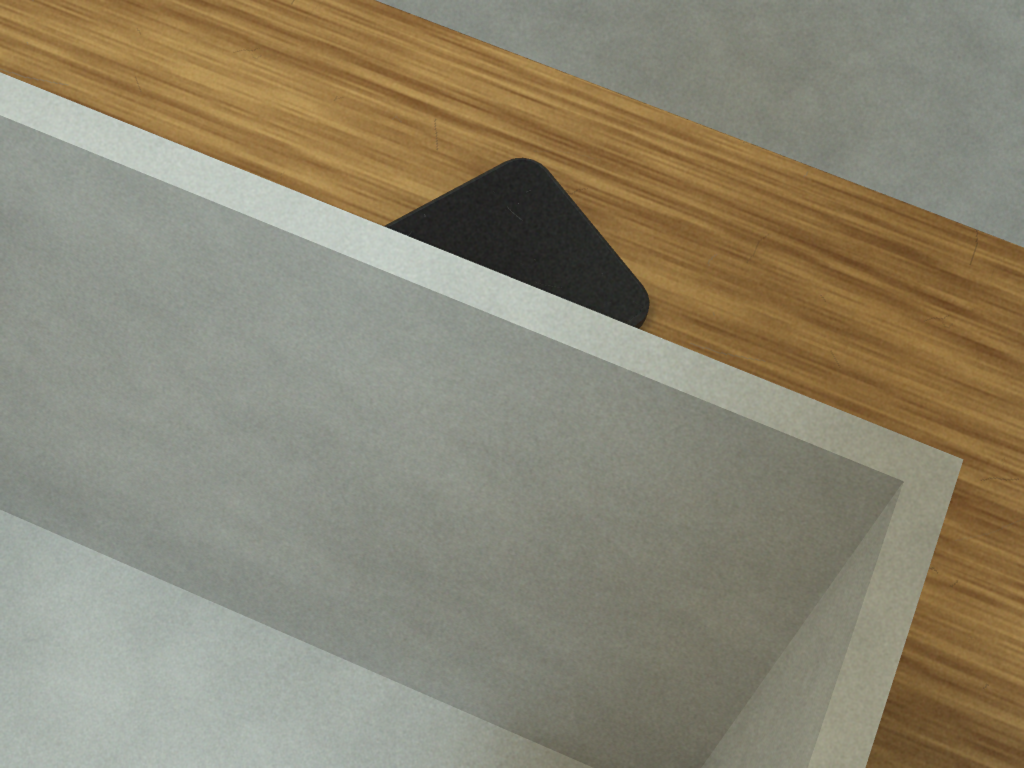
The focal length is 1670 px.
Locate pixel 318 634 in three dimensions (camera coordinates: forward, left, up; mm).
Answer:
(458, 53, -69)

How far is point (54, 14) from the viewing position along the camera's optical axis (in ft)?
1.86

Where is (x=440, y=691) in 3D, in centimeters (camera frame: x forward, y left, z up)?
(45.7, 2.0, -8.4)

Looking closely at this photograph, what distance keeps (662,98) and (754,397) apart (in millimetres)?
1500

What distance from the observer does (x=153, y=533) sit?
44.2cm

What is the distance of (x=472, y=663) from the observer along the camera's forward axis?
16.78 inches

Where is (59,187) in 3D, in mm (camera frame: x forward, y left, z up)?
(297, 81, 35)

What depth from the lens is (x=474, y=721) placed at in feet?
1.52

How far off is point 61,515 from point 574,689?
6.05 inches

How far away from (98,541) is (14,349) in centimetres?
11.0

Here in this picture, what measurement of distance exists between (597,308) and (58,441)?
0.18 metres

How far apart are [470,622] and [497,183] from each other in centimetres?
18.5

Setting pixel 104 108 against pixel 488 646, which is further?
pixel 104 108

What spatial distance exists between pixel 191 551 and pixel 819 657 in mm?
212

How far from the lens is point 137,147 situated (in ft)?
0.93

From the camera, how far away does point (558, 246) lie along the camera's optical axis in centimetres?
53.1

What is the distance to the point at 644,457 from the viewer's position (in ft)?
0.96

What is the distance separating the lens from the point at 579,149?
55.9cm

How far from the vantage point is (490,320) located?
27.5 centimetres

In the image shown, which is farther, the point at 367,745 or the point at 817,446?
the point at 367,745

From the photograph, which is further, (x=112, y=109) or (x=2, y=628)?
(x=112, y=109)

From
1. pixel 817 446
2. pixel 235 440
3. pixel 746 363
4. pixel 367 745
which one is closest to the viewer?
pixel 817 446

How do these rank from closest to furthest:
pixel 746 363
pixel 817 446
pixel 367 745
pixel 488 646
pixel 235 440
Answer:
1. pixel 817 446
2. pixel 235 440
3. pixel 488 646
4. pixel 367 745
5. pixel 746 363
